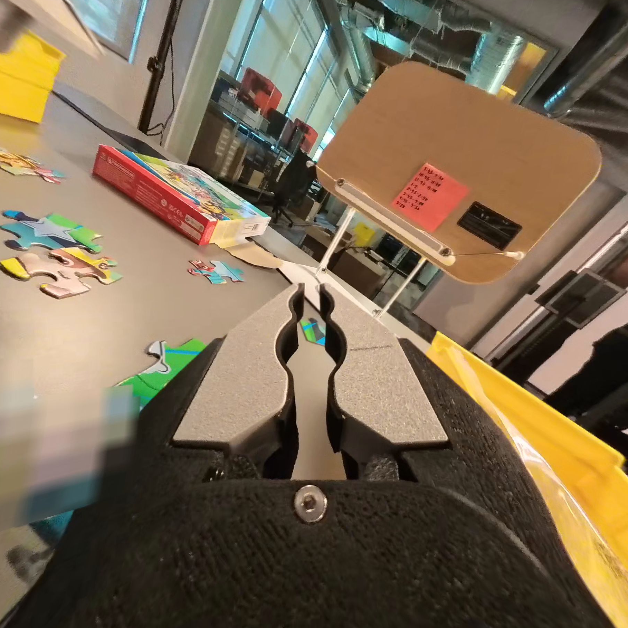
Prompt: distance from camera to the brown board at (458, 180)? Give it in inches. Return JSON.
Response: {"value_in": 15.6}

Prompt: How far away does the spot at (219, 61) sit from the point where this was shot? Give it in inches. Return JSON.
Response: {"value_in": 114.8}

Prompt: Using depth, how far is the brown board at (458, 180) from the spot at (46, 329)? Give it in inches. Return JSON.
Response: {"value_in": 18.9}

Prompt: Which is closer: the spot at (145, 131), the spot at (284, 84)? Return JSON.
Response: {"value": "spot at (145, 131)"}

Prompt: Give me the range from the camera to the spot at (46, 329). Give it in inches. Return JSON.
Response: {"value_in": 6.7}

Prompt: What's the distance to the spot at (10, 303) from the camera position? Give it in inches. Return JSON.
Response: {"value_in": 6.6}

